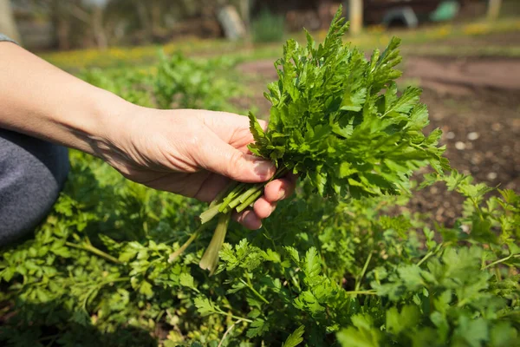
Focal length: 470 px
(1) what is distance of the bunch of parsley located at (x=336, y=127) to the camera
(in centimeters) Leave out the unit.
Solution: 38.1
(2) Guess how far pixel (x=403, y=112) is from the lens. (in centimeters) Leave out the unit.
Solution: 40.2
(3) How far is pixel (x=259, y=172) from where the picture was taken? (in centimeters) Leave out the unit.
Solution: 43.8
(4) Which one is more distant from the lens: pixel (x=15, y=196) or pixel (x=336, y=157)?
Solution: pixel (x=15, y=196)
